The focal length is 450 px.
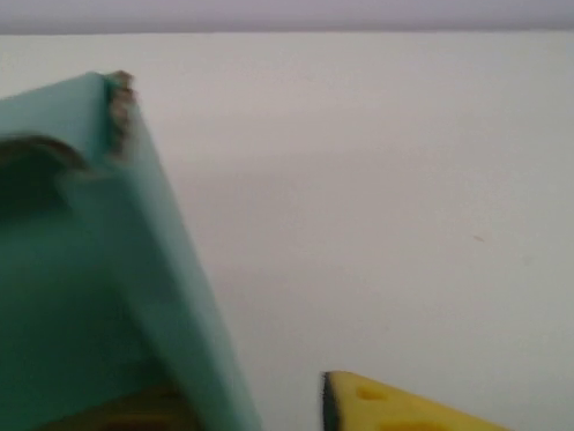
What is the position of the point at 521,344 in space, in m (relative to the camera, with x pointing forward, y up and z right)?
(0.221, -0.063, 0.115)

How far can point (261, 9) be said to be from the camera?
1.278 feet

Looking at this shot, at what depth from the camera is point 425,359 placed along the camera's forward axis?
212 millimetres

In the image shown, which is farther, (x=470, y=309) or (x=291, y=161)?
(x=291, y=161)

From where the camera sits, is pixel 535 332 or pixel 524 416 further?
pixel 535 332

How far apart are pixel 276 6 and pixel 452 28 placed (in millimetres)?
170

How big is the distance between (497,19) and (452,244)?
0.287 metres

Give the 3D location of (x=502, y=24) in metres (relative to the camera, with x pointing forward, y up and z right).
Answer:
(0.440, 0.183, 0.207)

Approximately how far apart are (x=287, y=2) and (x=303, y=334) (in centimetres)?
29.5

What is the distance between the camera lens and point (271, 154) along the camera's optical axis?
0.967 feet

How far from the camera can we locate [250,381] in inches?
7.81

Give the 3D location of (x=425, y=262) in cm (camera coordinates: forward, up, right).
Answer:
(24.8, -2.6, 7.6)

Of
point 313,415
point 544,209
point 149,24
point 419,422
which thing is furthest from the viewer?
point 149,24

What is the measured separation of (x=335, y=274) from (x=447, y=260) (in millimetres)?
64

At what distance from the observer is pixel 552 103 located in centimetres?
35.7

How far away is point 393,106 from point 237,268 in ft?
0.597

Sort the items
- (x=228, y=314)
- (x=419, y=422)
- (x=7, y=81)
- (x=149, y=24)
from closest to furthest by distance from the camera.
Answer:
(x=419, y=422) → (x=228, y=314) → (x=7, y=81) → (x=149, y=24)

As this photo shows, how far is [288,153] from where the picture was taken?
0.297 meters

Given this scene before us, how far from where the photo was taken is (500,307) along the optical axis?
234mm

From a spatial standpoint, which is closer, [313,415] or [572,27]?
[313,415]

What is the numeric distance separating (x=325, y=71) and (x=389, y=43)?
77 mm

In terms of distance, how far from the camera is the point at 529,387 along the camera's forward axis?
20.7cm

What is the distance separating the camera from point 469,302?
23.4 cm
